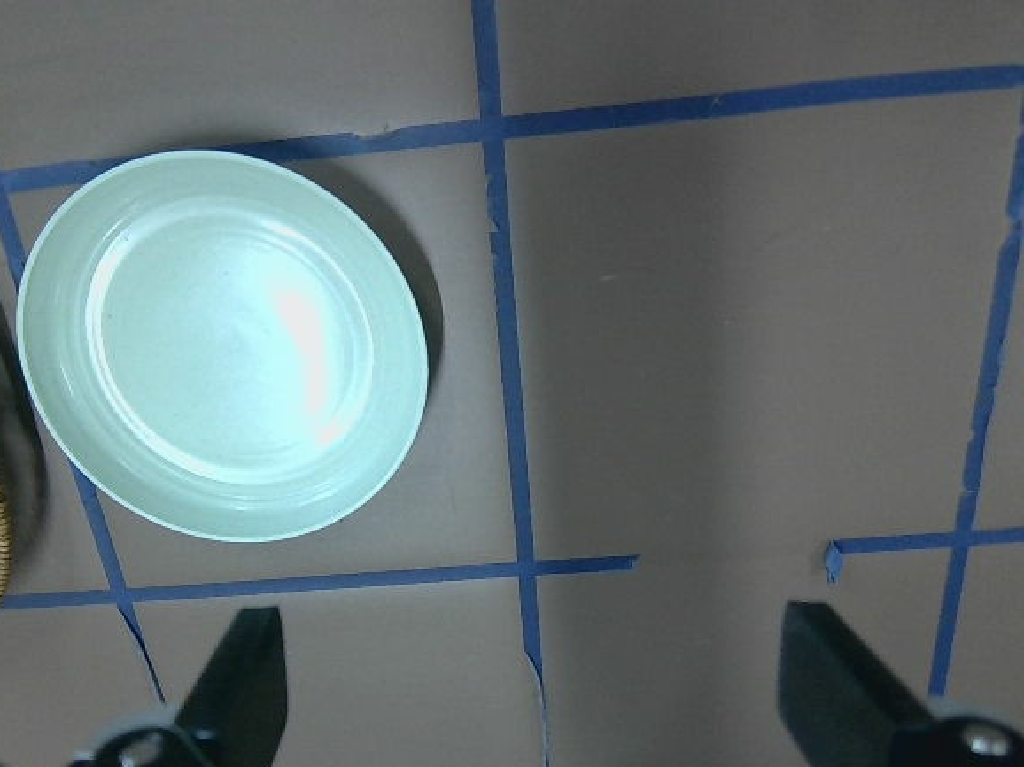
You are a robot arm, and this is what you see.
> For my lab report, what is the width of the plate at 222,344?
19.5 cm
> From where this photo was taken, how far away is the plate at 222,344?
41.1 cm
